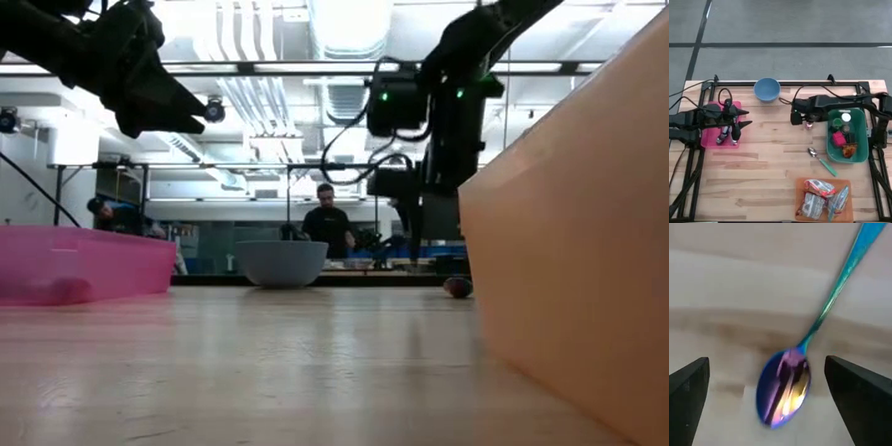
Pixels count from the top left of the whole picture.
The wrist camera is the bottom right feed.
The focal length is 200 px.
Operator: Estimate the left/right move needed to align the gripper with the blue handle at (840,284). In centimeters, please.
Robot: In the left-right direction, the blue handle at (840,284) is displaced from the claw by 5.1 centimeters right.
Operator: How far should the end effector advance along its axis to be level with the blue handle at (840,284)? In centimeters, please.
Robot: Ignoring sideways offset, the blue handle at (840,284) is ahead of the fingertips along the tool axis by 5.0 centimeters.
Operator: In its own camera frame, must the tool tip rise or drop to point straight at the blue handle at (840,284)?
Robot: In the camera picture, the vertical way to aim at the blue handle at (840,284) is up.
